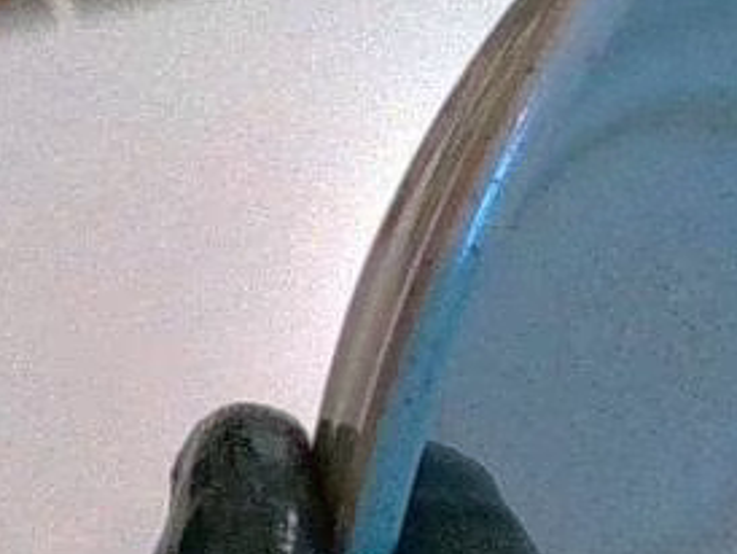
Question: What's the depth of the blue plate located at (708, 431) in this frame, in cm?
Answer: The blue plate located at (708, 431) sits about 15.2 centimetres away.

Question: What's the depth of pixel (617, 450) in this frame, in cm?
Answer: Pixel (617, 450) sits about 14.4 centimetres away.

Question: What's the depth of pixel (550, 404) in this frame, in cm?
Answer: Pixel (550, 404) sits about 13.2 centimetres away.

Question: What's the depth of pixel (657, 122) in this frame, in cm?
Answer: Pixel (657, 122) sits about 12.8 centimetres away.

Question: What's the depth of pixel (415, 410) in this frame, in cm?
Answer: Pixel (415, 410) sits about 7.1 centimetres away.

Question: What's the depth of pixel (706, 375) in this frame, in cm?
Answer: Pixel (706, 375) sits about 14.9 centimetres away.

Question: In this image, is pixel (574, 337) over 9 centimetres away from the camera? Write 1 for yes and 0 for no.
Answer: 1

Question: Measure the straight-line distance from the blue plate located at (708, 431) to pixel (574, 337). I need it in cm.
Answer: My estimate is 3.3 centimetres.

